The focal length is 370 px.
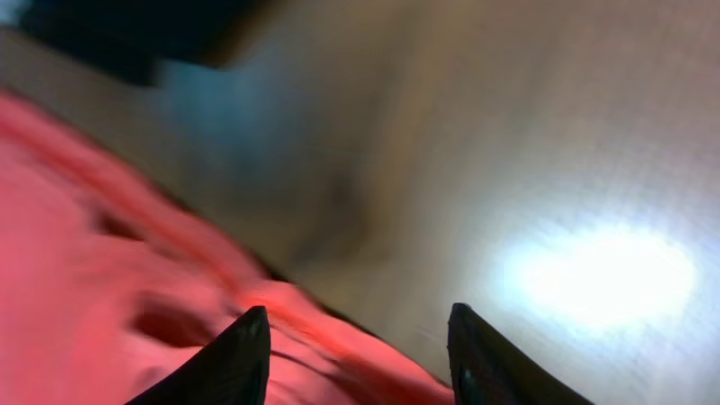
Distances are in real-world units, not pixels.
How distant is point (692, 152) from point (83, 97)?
0.229 m

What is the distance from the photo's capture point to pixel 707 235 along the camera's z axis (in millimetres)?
125

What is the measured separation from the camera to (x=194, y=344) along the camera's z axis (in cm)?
16.5

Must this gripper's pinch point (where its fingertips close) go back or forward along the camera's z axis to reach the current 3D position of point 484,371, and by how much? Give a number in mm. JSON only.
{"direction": "back", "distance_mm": 25}

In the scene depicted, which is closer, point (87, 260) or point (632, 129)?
point (632, 129)

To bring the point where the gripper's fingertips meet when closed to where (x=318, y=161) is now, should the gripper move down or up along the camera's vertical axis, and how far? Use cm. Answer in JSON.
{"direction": "up", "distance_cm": 5.0}

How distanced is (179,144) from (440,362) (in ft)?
0.456

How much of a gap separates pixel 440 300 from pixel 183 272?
10.9 cm

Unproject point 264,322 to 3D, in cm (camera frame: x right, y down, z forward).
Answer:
(-2.3, 3.0, 9.0)

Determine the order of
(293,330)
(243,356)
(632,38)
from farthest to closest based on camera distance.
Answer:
(293,330) > (632,38) > (243,356)

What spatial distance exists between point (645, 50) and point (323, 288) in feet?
0.462

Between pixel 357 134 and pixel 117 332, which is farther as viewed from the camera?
pixel 117 332

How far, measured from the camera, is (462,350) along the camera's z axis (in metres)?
0.083

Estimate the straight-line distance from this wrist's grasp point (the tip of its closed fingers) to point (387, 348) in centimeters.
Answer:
6.3

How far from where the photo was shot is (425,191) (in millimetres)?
137

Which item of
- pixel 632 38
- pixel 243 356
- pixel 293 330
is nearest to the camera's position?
pixel 243 356

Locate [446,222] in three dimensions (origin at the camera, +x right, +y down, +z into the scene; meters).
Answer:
(0.034, 0.008, 0.138)

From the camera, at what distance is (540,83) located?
12.4 centimetres

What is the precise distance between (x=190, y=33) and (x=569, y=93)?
14.0 cm

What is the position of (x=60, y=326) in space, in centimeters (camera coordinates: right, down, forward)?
(-14.3, 6.1, 17.5)

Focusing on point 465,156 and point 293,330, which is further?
point 293,330

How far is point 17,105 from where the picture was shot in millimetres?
156

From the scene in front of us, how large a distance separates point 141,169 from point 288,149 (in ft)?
0.215

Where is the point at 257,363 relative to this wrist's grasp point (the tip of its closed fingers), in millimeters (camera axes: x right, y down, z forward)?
(-23, 3, -11)

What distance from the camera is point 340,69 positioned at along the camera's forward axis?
0.133m

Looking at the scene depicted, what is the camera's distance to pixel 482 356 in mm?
71

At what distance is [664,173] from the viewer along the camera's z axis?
0.404ft
